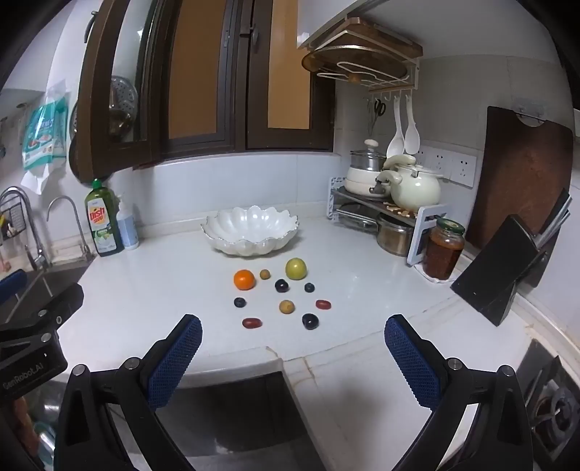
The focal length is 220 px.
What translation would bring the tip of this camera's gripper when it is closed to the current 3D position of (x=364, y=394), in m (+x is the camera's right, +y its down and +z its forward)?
(0.098, 0.165, 0.122)

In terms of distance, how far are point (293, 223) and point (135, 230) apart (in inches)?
20.85

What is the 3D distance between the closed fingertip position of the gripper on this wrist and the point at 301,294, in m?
0.333

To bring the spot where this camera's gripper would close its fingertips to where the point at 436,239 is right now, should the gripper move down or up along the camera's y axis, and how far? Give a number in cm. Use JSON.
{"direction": "up", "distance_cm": 5.9}

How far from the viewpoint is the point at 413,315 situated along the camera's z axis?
1.283 ft

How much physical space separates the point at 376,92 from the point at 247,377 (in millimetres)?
888

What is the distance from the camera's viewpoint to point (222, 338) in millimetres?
341

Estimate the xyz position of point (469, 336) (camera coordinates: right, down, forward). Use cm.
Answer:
(35.5, 17.5, 31.8)

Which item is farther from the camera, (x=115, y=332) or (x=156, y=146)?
(x=156, y=146)

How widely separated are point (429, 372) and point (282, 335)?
1.039ft

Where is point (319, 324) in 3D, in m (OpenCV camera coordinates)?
(0.047, 0.134, 0.381)

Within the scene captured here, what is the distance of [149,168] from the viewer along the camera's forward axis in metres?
0.601

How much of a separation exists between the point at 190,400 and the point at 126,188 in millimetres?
692

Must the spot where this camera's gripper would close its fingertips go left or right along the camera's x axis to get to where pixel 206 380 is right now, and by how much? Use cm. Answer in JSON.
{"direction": "left", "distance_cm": 13.5}

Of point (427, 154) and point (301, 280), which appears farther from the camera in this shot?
point (427, 154)

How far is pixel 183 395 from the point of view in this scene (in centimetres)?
27.8

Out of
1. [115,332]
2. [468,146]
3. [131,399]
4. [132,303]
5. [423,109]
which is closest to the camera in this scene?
[131,399]

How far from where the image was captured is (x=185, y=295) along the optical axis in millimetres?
434

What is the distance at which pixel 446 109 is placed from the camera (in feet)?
1.536

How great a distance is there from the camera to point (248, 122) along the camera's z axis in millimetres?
709

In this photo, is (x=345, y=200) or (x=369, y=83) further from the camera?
(x=345, y=200)

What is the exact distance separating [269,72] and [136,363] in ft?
3.028

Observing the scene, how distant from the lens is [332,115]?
2.589 ft

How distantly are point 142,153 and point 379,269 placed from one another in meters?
0.765

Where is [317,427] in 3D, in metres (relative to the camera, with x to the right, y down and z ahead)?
(0.030, 0.221, 0.210)

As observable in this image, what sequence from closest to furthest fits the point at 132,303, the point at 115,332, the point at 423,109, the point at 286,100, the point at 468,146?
the point at 115,332
the point at 132,303
the point at 468,146
the point at 423,109
the point at 286,100

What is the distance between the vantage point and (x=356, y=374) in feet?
0.925
